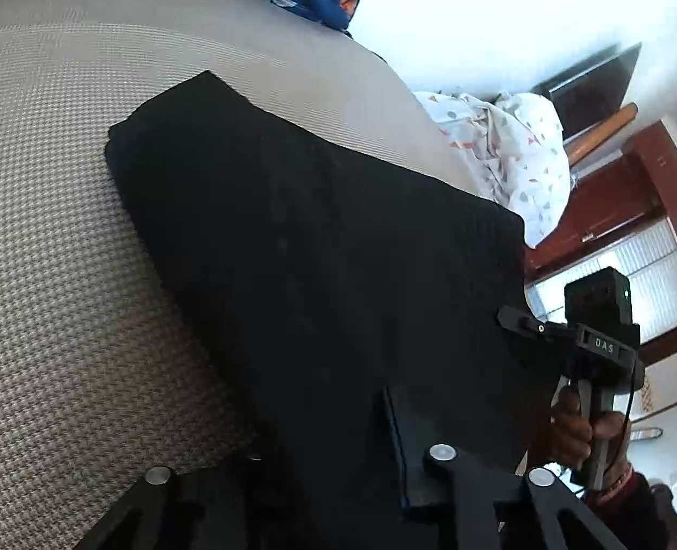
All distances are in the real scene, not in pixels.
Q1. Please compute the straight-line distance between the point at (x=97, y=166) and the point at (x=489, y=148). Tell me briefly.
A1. It comes to 102.4 centimetres.

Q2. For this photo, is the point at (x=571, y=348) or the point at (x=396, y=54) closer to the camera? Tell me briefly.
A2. Closer: the point at (x=571, y=348)

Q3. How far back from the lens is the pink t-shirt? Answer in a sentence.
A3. This image doesn't seem to have a pink t-shirt in it.

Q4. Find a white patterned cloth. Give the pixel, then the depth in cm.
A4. (x=514, y=153), 84.4 centimetres

